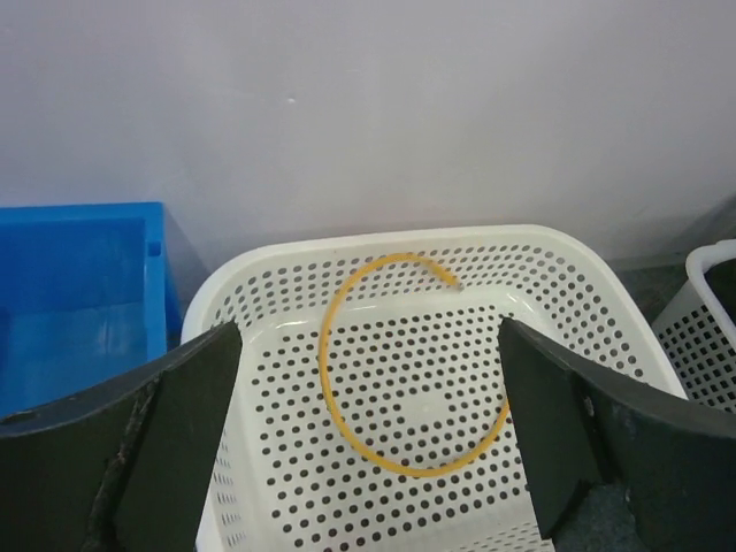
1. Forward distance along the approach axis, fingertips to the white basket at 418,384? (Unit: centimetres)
approximately 9.3 centimetres
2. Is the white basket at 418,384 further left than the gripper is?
no
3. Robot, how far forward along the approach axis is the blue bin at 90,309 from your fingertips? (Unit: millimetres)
approximately 122 millimetres
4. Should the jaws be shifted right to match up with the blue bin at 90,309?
no
